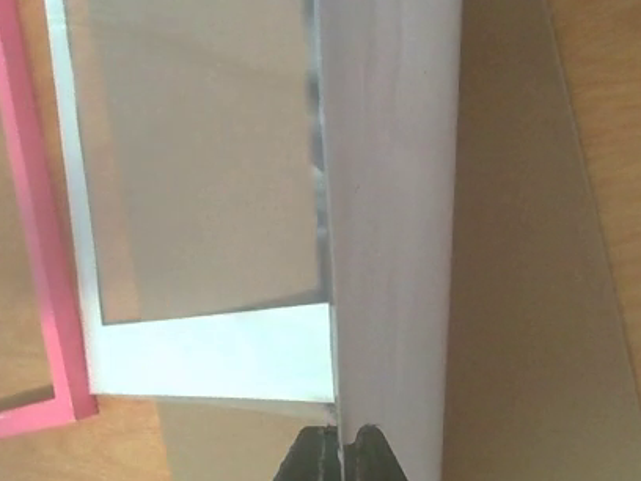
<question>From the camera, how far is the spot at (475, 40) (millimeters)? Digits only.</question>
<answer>278</answer>
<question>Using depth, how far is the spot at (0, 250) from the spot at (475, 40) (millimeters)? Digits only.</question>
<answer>452</answer>
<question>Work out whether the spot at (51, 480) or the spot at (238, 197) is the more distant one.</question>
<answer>spot at (51, 480)</answer>
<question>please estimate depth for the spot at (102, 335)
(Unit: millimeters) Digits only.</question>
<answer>459</answer>
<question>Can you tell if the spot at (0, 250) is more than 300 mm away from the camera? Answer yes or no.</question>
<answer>yes</answer>
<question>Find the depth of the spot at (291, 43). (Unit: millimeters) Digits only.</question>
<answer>339</answer>
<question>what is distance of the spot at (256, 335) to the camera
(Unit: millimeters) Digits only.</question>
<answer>365</answer>
